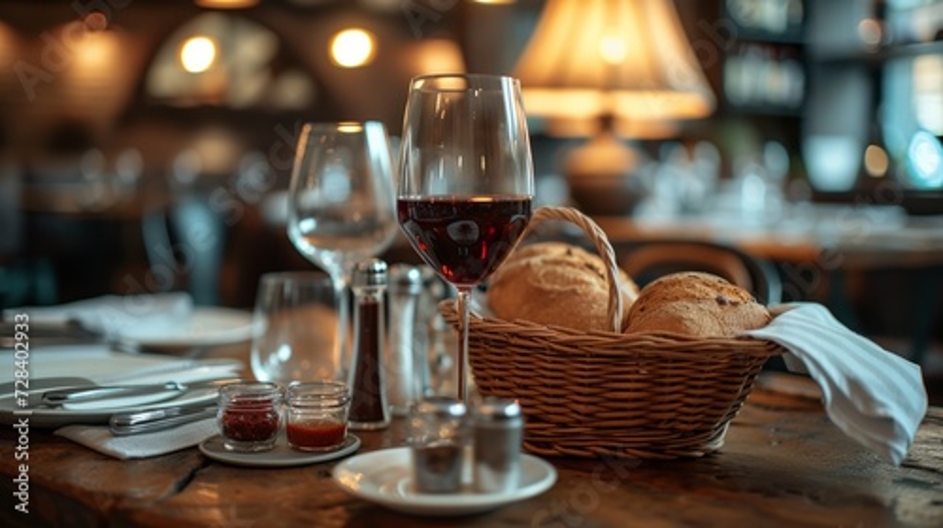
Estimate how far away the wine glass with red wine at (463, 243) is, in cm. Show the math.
Opposite edges: (463, 75), (463, 401)
Actual span ≈ 24.7 cm
Apparent span = 401 − 75 = 326 px
Focal length ≈ 1110 px
Depth = focal length × actual span ÷ apparent span = 1110 × 24.7 ÷ 326 = 84.1 cm
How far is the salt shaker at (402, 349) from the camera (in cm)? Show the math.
Opposite edges: (404, 264), (404, 415)
Actual span ≈ 15.8 cm
Apparent span = 415 − 264 = 151 px
Depth = focal length × actual span ÷ apparent span = 1110 × 15.8 ÷ 151 = 116.1 cm
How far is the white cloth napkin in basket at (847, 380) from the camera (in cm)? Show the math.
Opposite edges: (748, 333), (915, 436)
Actual span ≈ 15.1 cm
Apparent span = √((915 − 748)² + (436 − 333)²) = 196 px
Depth = focal length × actual span ÷ apparent span = 1110 × 15.1 ÷ 196 = 85.5 cm
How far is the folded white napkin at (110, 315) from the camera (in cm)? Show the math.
Opposite edges: (4, 320), (192, 311)
Actual span ≈ 26.5 cm
Apparent span = √((192 − 4)² + (320 − 311)²) = 188 px
Depth = focal length × actual span ÷ apparent span = 1110 × 26.5 ÷ 188 = 156.5 cm
